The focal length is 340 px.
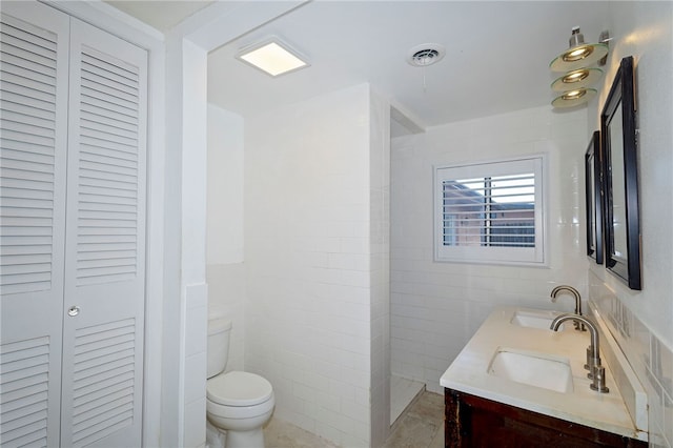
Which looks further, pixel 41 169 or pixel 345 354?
pixel 345 354

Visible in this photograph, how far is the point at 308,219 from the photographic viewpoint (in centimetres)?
241

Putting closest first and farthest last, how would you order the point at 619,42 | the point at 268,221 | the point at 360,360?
the point at 619,42 → the point at 360,360 → the point at 268,221

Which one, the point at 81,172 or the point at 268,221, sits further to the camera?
the point at 268,221

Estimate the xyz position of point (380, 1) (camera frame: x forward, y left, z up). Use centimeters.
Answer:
(141, -18, 93)

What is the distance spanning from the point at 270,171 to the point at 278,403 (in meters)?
1.77

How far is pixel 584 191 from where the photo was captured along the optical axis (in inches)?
92.4

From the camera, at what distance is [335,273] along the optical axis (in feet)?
7.48

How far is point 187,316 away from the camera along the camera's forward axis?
1525 millimetres

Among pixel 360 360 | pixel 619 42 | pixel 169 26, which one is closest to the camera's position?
pixel 619 42

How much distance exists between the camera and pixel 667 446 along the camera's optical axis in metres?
0.82

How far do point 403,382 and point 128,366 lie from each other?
2.27 metres

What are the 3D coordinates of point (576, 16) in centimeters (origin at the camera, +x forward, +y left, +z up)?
(147, -105, 91)

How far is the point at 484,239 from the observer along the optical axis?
276 centimetres

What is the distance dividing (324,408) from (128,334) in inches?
54.5

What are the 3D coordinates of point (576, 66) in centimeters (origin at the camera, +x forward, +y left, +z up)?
(139, -99, 65)

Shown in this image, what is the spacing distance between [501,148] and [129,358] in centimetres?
280

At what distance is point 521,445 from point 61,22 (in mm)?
2363

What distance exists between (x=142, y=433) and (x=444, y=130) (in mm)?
2905

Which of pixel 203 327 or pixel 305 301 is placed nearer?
pixel 203 327

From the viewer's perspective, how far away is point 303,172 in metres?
2.45

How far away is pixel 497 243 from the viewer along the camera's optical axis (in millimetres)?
2691

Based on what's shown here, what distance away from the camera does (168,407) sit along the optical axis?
1556 millimetres
